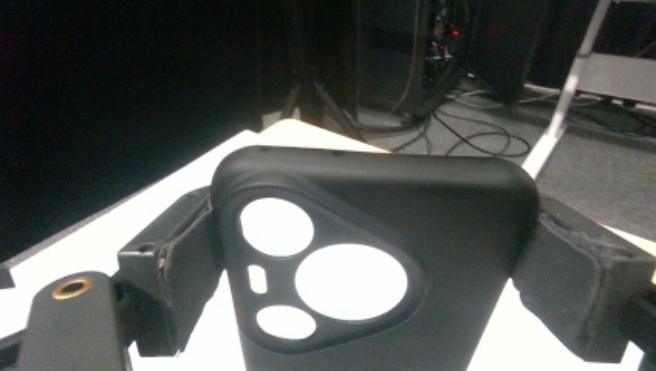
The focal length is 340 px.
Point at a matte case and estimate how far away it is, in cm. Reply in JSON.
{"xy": [443, 211], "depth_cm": 7.6}
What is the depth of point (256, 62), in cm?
140.9
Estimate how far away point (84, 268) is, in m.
0.380
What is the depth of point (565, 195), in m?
1.280
